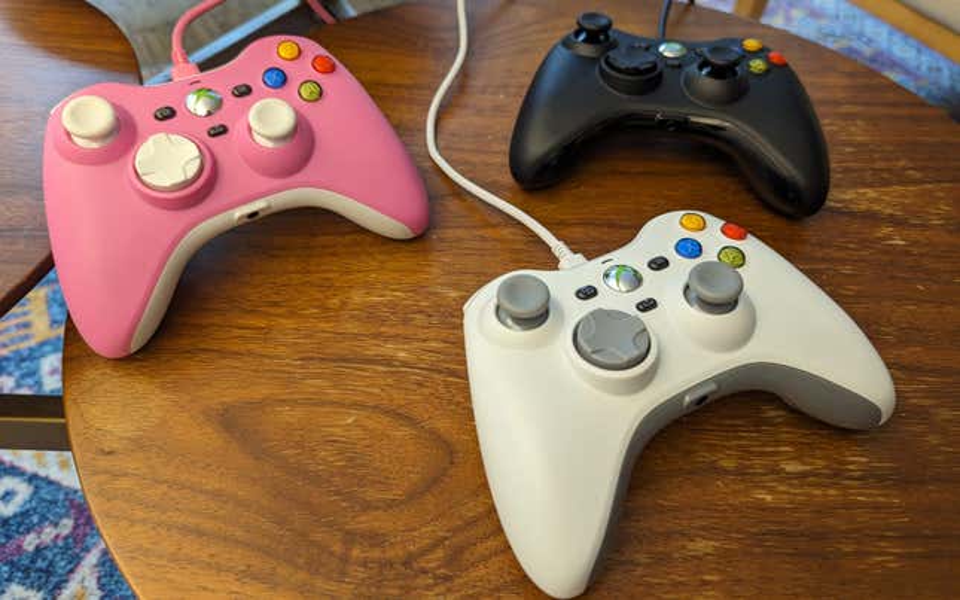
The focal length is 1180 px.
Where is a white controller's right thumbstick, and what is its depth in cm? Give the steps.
Location: (713, 288)
Opposite edges: (686, 285), (741, 291)
Apparent span = sqrt((741 - 686)^2 + (291 - 285)^2) = 55 px
Physical span ≈ 2.1 cm
Depth = focal length * physical span / apparent span = 1180 * 2.1 / 55 = 45.1 cm
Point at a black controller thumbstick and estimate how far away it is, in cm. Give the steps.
Location: (716, 76)
Opposite edges: (683, 88), (741, 69)
Apparent span = sqrt((741 - 683)^2 + (88 - 69)^2) = 61 px
Physical span ≈ 2.7 cm
Depth = focal length * physical span / apparent span = 1180 * 2.7 / 61 = 52.2 cm
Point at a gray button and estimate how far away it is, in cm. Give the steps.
Location: (612, 340)
Opposite edges: (573, 332), (649, 346)
Apparent span = sqrt((649 - 573)^2 + (346 - 332)^2) = 77 px
Physical span ≈ 2.8 cm
Depth = focal length * physical span / apparent span = 1180 * 2.8 / 77 = 42.9 cm
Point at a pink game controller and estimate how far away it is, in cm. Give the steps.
Location: (210, 174)
Opposite edges: (52, 234), (380, 112)
Apparent span = sqrt((380 - 52)^2 + (234 - 112)^2) = 350 px
Physical span ≈ 14.3 cm
Depth = focal length * physical span / apparent span = 1180 * 14.3 / 350 = 48.2 cm
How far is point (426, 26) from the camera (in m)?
0.632
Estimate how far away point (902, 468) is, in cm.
45.8
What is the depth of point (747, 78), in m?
0.537
